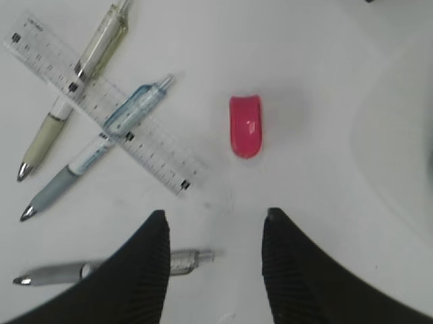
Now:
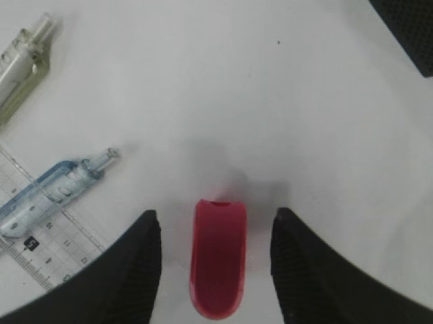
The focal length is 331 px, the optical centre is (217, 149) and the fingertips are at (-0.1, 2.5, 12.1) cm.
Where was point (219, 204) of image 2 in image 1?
[243, 97]
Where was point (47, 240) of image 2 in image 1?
[138, 133]
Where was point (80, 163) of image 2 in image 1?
[152, 84]
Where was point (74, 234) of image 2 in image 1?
[154, 128]
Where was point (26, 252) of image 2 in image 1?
[127, 142]
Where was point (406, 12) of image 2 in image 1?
out of view
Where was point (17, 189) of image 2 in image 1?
[119, 103]
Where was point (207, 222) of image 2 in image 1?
[237, 106]
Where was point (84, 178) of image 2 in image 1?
[156, 93]
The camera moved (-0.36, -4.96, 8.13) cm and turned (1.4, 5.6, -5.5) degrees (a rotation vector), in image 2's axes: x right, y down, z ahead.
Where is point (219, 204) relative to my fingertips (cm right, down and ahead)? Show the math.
Same point in image 1: (243, 97)
Lens distortion: small
Without the rotation = (243, 97) rotated by (-1.4, -5.6, 5.5) degrees = (215, 107)
Parallax in y = 107 - 204 = -97 px
Pixels from centre = 107 - 149 = -42 px
Depth = (focal length * move down - pixels from centre * move ahead) / parallax = (331 * (-4.96) - (-42) * 8.13) / (-97) = (-1641.76 - (-341.46)) / (-97) = -1300.3 / (-97) = 13.4 cm
Right of the camera = (x - centre x) * depth / focal length = (219 - 217) * 13.4 / 331 = 0.1 cm
Down from the camera = (y - centre y) * depth / focal length = (204 - 149) * 13.4 / 331 = 2.2 cm
From the fingertips = (right, down, depth) - fingertips = (0.1, 2.2, 13.4) - (-0.1, 2.5, 12.1) = (0.2, -0.3, 1.3) cm
Between the fingers? maybe
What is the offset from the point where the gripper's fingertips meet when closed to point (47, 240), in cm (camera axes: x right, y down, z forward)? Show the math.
Same point in image 1: (138, 133)
Lens distortion: small
Without the rotation = (138, 133) rotated by (-1.4, -5.6, 5.5) degrees = (105, 131)
Parallax in y = 131 - 240 = -109 px
Pixels from centre = 131 - 149 = -18 px
Depth = (focal length * move down - pixels from centre * move ahead) / parallax = (331 * (-4.96) - (-18) * 8.13) / (-109) = (-1641.76 - (-146.34)) / (-109) = -1495.42 / (-109) = 13.7 cm
Right of the camera = (x - centre x) * depth / focal length = (47 - 217) * 13.7 / 331 = -7.0 cm
Down from the camera = (y - centre y) * depth / focal length = (240 - 149) * 13.7 / 331 = 3.8 cm
From the fingertips = (right, down, depth) - fingertips = (-7.0, 3.8, 13.7) - (-0.1, 2.5, 12.1) = (-6.9, 1.3, 1.6) cm
Between the fingers? no
